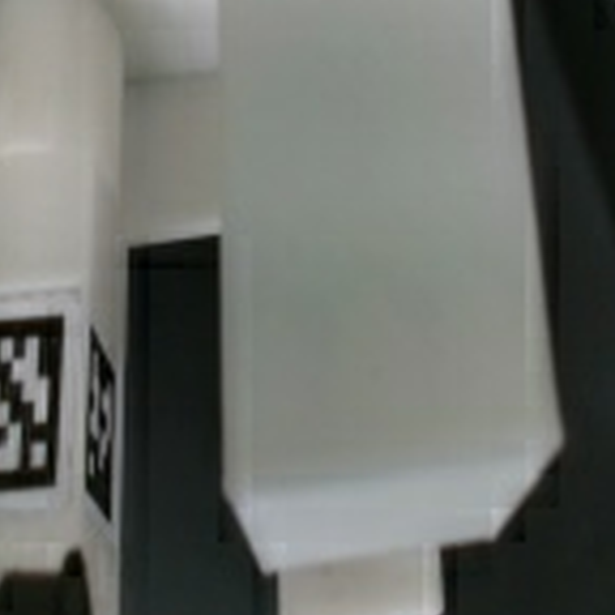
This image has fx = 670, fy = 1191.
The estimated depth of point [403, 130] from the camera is 7 cm.
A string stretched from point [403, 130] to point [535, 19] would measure 13 cm.
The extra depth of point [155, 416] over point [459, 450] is 14 cm.
